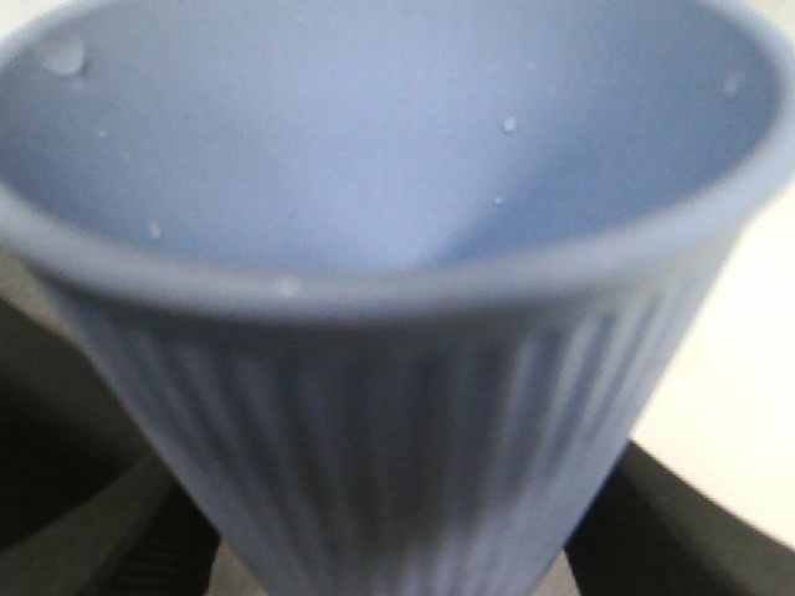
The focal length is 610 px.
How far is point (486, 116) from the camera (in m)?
0.106
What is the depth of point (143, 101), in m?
0.085
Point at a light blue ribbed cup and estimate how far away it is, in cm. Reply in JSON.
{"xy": [385, 255], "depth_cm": 12.2}
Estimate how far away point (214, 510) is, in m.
0.076
